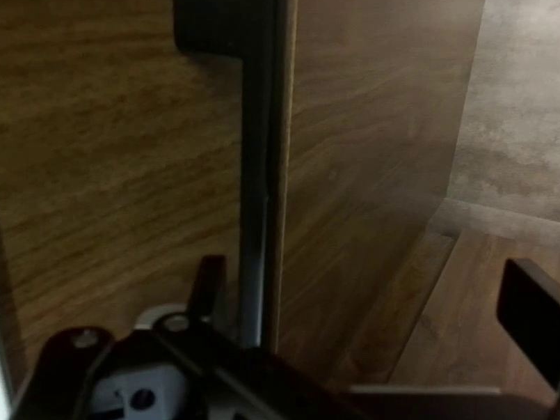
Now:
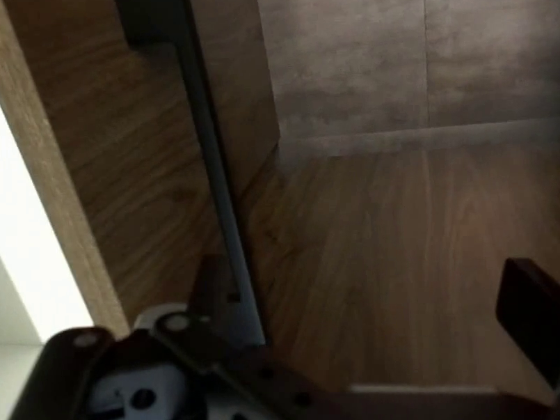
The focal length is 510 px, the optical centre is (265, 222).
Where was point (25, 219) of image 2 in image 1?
hidden
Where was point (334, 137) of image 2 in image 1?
[503, 212]
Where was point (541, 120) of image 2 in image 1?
out of view
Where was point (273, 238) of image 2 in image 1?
[433, 332]
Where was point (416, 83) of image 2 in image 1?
out of view
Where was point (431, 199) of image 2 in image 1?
out of view
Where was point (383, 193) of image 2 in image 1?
out of view
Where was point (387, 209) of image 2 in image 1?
out of view
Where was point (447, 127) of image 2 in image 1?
out of view
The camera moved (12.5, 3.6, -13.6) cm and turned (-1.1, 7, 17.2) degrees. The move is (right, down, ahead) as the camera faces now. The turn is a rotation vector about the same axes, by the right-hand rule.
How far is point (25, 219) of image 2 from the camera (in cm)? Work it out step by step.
Same point in image 1: hidden, so can't triangulate
Depth ~ 35.9 cm
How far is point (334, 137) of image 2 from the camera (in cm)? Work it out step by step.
Same point in image 1: (503, 212)
Lens distortion: small
Without the rotation = (503, 212) rotated by (1.1, -7, -17.2) degrees = (418, 145)
Shift in x = 418 - 334 = 84 px
Pixels from centre = 418 - 265 = 153 px
Depth = (focal length * move right - pixels from centre * move ahead) / shift = (510 * 12.5 - 153 * (-13.6)) / 84 = (6375 - (-2080.8)) / 84 = 8455.8 / 84 = 100.7 cm
